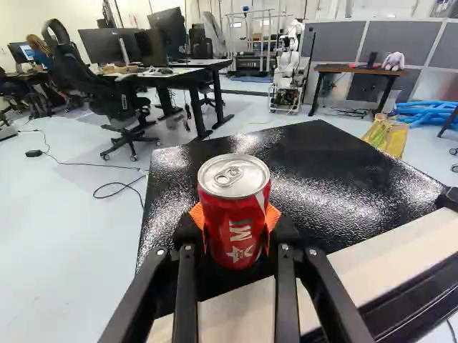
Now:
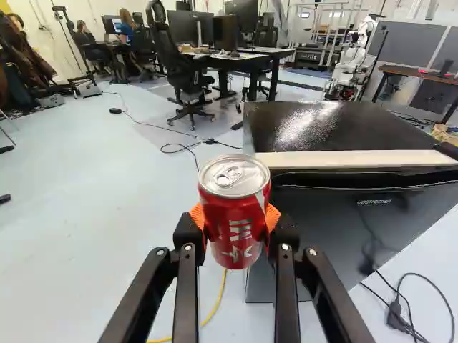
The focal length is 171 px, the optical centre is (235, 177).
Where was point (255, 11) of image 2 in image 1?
[181, 23]
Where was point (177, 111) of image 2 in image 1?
[113, 140]
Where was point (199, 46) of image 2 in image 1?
[126, 64]
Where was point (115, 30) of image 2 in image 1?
[27, 58]
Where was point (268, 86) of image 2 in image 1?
[213, 98]
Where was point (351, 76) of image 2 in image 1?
[290, 79]
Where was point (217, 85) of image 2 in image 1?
[158, 103]
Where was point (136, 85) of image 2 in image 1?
[62, 116]
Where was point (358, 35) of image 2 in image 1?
[289, 39]
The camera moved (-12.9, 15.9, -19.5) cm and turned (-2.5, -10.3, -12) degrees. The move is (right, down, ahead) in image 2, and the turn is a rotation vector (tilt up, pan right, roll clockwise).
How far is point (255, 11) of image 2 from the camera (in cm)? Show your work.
Match in image 1: (181, 23)
Lens distortion: small
Without the rotation = (181, 23) rotated by (2.5, 10.3, 12) degrees = (246, 8)
Shift in x = 246 − 255 = -9 px, too small to triangulate
Depth ≈ 200.5 cm
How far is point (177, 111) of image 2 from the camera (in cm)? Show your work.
Match in image 1: (113, 140)
Lens distortion: small
Without the rotation = (113, 140) rotated by (2.5, 10.3, 12) degrees = (163, 117)
Shift in x = 163 − 177 = -14 px
Pixels from centre = 163 − 235 = -72 px
Depth = (focal length × move right − pixels from centre × move ahead) ÷ shift = (171 × (-12.9) − (-72) × (-19.5)) ÷ (-14) = (-2205.9 − 1404) ÷ (-14) = -3609.9 ÷ (-14) = 257.9 cm
